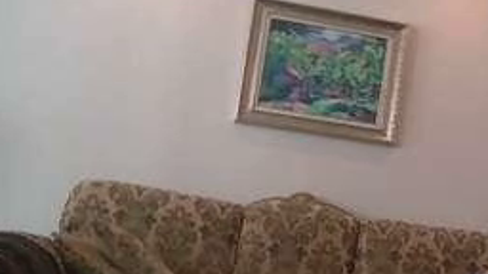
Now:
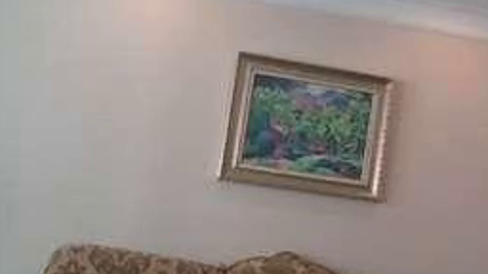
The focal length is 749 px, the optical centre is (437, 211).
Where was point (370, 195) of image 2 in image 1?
[385, 138]
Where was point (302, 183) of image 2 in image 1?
[317, 126]
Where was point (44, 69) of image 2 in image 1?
[64, 11]
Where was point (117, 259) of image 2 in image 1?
[136, 194]
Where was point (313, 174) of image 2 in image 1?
[329, 117]
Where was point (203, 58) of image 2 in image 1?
[219, 2]
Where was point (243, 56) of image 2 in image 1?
[259, 0]
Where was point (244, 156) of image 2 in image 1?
[261, 100]
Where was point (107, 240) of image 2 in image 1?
[126, 177]
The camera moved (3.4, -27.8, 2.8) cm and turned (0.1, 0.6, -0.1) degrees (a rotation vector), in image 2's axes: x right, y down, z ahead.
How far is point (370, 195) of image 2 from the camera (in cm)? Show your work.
Match in image 1: (385, 138)
Lens distortion: small
Without the rotation = (385, 138) rotated by (-0.1, -0.6, 0.1) degrees = (377, 139)
Disparity in y = 139 − 195 = -56 px
Pixels from centre = 139 − 211 = -72 px
Depth = (focal length × move down − pixels from centre × move ahead) ÷ disparity = (749 × (-27.8) − (-72) × 2.8) ÷ (-56) = (-20822.2 − (-201.6)) ÷ (-56) = -20620.6 ÷ (-56) = 368.2 cm
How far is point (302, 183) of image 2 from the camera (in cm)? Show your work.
Match in image 1: (317, 126)
Lens distortion: small
Without the rotation = (317, 126) rotated by (-0.1, -0.6, 0.1) degrees = (309, 127)
Disparity in y = 127 − 183 = -56 px
Pixels from centre = 127 − 211 = -84 px
Depth = (focal length × move down − pixels from centre × move ahead) ÷ disparity = (749 × (-27.8) − (-84) × 2.8) ÷ (-56) = (-20822.2 − (-235.2)) ÷ (-56) = -20587 ÷ (-56) = 367.6 cm
